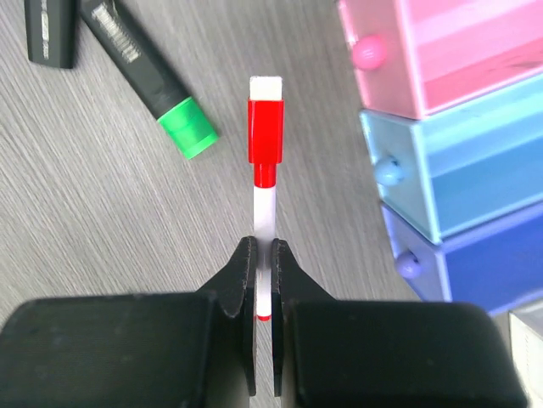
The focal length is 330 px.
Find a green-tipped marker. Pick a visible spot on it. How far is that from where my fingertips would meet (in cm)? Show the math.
Where the fingertips would meet: at (266, 243), depth: about 14.9 cm
Green-tipped marker: at (125, 42), depth: about 19.3 cm
Ahead = object depth - fingertip depth = 19.3 - 14.9 = 4.4 cm
Right of the fingertips: about -8.4 cm
Down from the fingertips: about -11.3 cm
Distance = sqrt(ahead^2 + right^2 + down^2) = sqrt(4.4^2 + (-8.4)^2 + (-11.3)^2) = 14.8 cm
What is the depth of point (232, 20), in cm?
20.8
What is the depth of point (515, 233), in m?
0.275
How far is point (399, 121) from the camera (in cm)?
18.3
